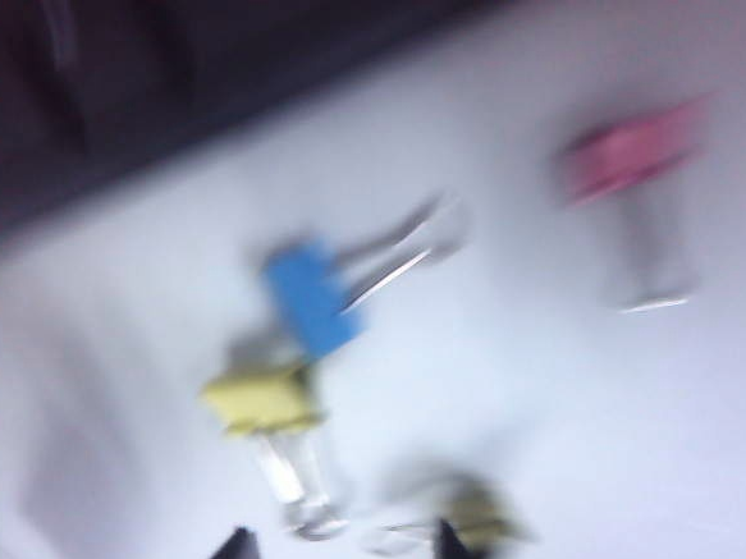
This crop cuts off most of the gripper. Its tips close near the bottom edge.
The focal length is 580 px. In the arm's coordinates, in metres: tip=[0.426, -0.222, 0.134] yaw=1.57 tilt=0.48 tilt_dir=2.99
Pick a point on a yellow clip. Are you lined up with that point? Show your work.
Yellow clip: pixel (270, 399)
Where the gripper would land: (349, 454)
Error right in the picture ≈ -0.017 m
Error up in the picture ≈ 0.017 m
Picture right, in the arm's axes = (cos(yaw), sin(yaw)) = (cos(1.57), sin(1.57)) = (0.001, 1.000)
Picture up, in the arm's axes = (-sin(yaw), cos(yaw)) = (-1.000, 0.001)
Move = error right × picture right + error up × picture up = -0.017 × (0.001, 1.000) + 0.017 × (-1.000, 0.001) = (-0.017, -0.017) m
New position = tip + move = (0.426, -0.222) + (-0.017, -0.017) = (0.409, -0.239) m
Length of the move = √((-0.017)² + (-0.017)²) = 0.024 m
Lined up (within 0.02 m)? 0.024 ≥ 0.02, so no
